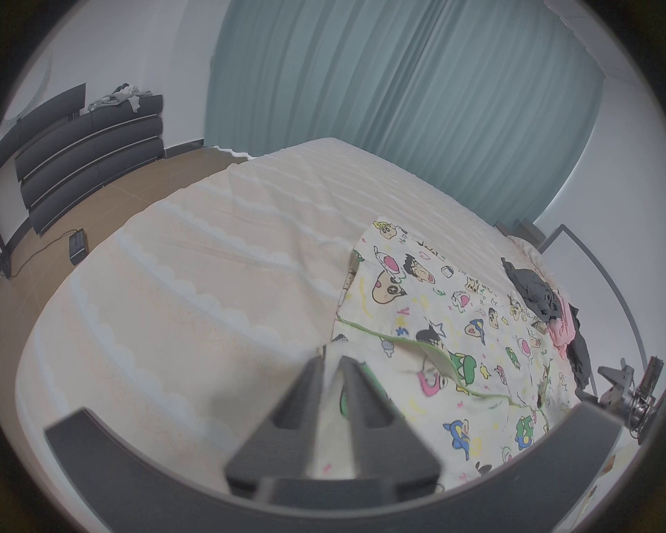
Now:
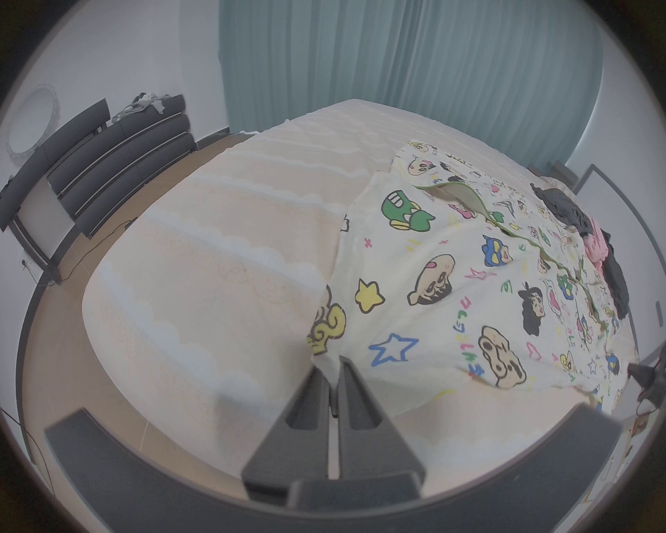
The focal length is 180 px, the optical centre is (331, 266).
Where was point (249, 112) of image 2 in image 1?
[226, 129]
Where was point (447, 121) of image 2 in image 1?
[423, 173]
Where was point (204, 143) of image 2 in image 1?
[173, 152]
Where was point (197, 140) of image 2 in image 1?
[166, 147]
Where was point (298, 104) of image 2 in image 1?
[277, 131]
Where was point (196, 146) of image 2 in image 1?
[164, 154]
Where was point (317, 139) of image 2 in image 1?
[241, 220]
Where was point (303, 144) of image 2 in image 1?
[214, 235]
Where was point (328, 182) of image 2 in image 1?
[211, 355]
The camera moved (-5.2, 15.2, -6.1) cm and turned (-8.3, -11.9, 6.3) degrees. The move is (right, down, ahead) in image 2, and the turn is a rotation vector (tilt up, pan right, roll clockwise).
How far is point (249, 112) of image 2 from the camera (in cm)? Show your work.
Same point in image 1: (226, 129)
Lens distortion: too large to triangulate
Depth by eye ~ 136.8 cm
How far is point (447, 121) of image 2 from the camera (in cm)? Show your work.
Same point in image 1: (423, 173)
Lens distortion: too large to triangulate
Depth by eye ~ 99.7 cm
